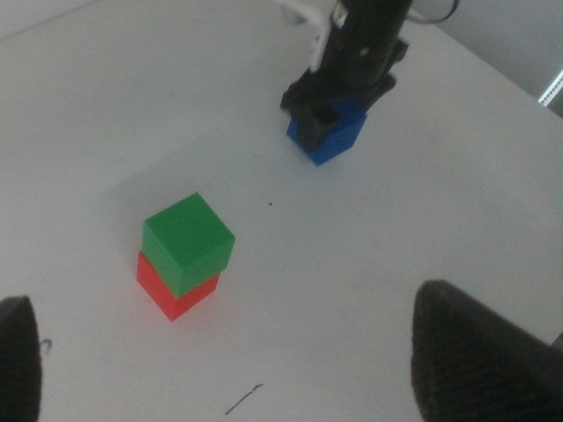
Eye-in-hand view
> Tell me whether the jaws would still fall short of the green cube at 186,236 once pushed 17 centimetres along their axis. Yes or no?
yes
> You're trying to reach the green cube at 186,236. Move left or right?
left
